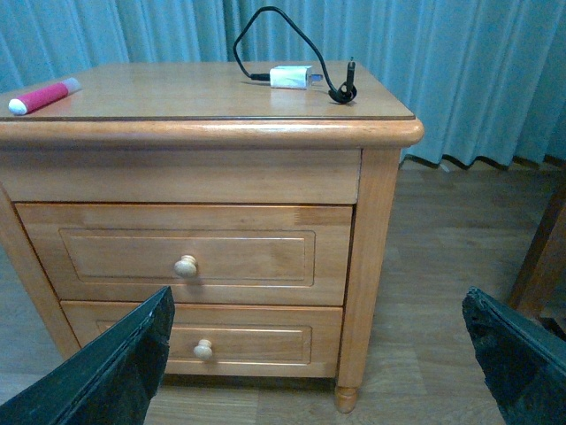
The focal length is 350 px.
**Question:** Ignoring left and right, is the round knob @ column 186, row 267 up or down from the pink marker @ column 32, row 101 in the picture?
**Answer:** down

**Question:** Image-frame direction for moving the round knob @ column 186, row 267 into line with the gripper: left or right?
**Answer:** right

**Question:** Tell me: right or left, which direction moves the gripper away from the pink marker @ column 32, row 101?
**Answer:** right

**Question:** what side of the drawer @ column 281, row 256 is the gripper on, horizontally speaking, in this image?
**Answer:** right

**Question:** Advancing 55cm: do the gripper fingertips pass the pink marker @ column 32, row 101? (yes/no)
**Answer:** yes

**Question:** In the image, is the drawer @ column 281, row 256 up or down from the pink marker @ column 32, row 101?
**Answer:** down

